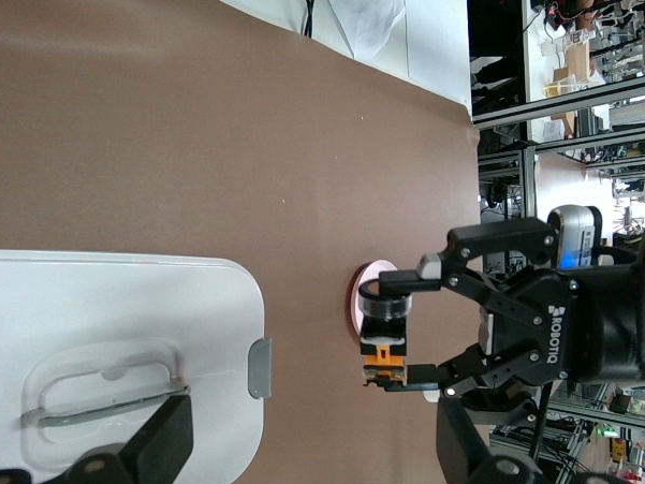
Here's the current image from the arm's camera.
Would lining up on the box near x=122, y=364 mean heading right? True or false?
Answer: False.
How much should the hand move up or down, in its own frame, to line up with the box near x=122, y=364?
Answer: Down 3.9 cm.
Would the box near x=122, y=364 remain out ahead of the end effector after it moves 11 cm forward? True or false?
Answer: True.
